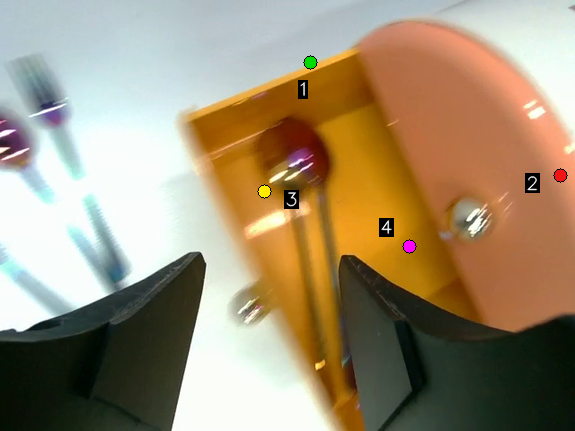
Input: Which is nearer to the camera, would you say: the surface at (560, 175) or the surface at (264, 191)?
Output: the surface at (560, 175)
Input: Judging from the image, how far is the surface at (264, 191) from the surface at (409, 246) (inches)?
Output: about 4.7 inches
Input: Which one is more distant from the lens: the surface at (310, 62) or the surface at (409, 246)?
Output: the surface at (310, 62)
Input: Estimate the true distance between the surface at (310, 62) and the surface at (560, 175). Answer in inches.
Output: about 11.6 inches
